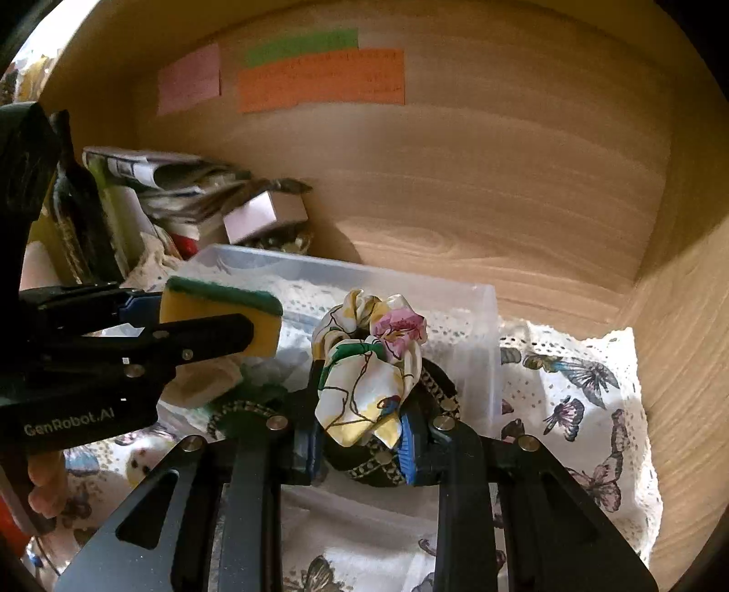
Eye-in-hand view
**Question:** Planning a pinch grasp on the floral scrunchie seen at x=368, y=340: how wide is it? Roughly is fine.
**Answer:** 0.03 m, roughly.

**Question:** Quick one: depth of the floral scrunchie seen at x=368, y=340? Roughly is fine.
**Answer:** Somewhere near 0.11 m.

